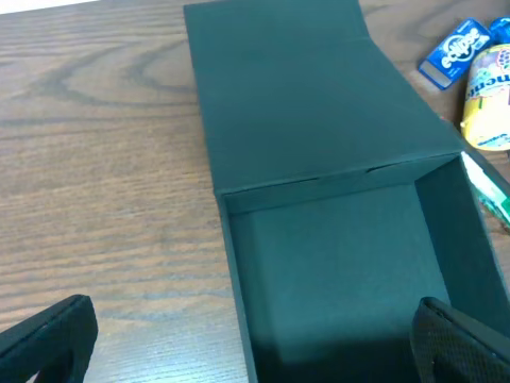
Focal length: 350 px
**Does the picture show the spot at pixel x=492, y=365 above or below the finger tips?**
below

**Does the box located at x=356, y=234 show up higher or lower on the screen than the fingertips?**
higher

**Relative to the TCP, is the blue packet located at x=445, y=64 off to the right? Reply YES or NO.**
YES

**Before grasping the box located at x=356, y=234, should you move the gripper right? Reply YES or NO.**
YES

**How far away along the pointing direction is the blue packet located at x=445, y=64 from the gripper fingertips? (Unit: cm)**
31.6cm

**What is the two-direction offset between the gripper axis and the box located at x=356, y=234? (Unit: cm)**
right: 10.3cm, down: 11.2cm

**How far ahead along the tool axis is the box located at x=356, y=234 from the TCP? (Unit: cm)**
21.2cm

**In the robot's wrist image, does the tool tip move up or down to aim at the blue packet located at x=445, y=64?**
up

